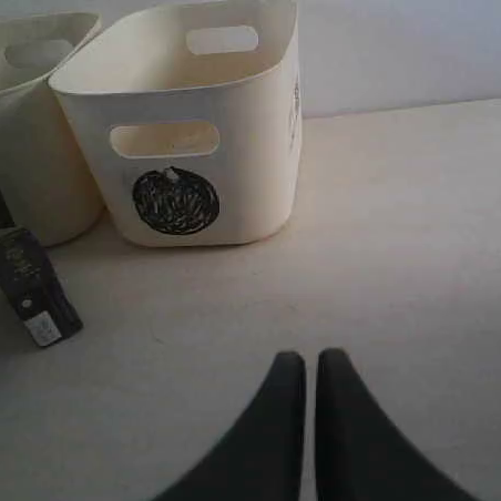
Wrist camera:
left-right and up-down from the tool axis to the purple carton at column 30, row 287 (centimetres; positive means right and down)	-18.8, 8.5
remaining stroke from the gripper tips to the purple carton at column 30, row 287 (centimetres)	23.8
